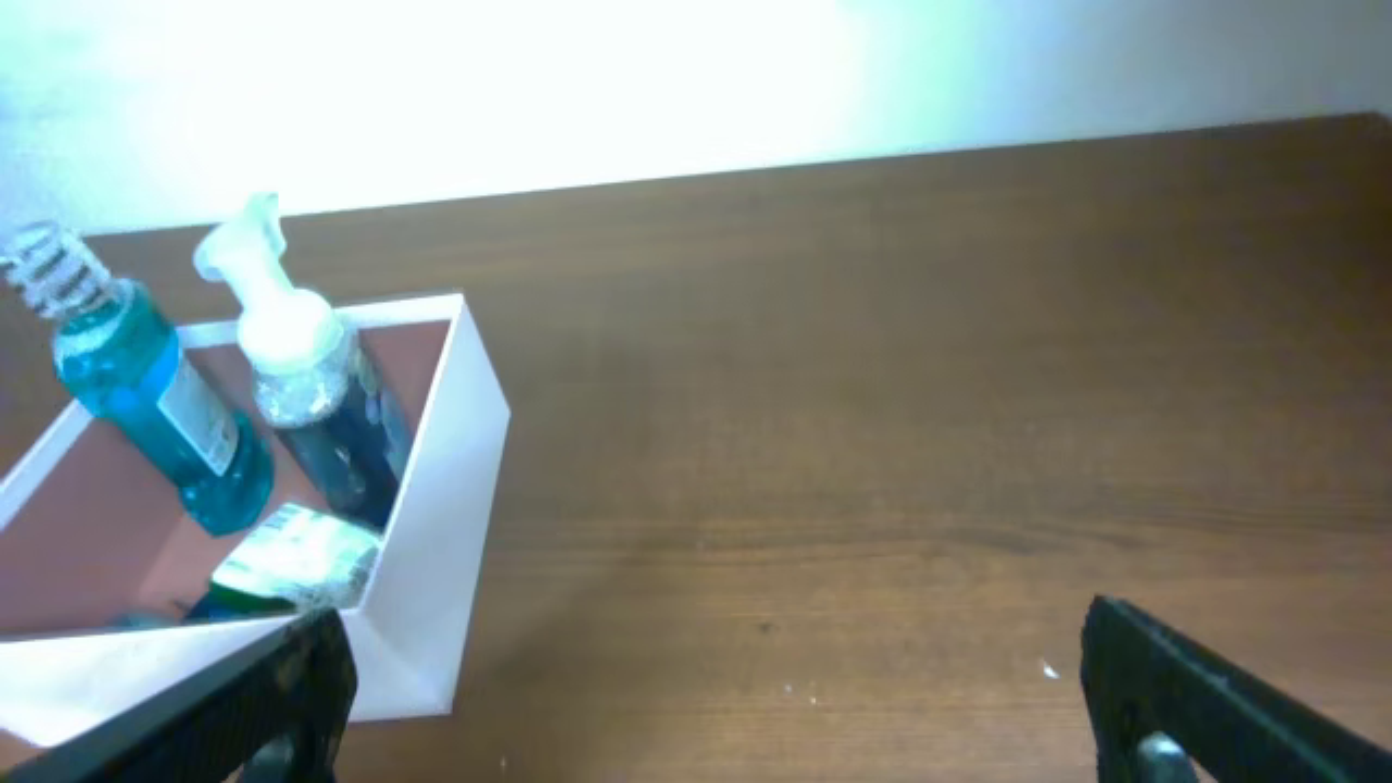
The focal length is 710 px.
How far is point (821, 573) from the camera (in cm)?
34.2
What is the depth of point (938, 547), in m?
0.34
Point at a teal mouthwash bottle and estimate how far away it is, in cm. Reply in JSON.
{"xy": [127, 373], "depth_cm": 32.2}
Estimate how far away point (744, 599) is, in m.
0.34
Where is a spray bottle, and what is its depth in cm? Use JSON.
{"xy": [327, 403], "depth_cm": 32.6}
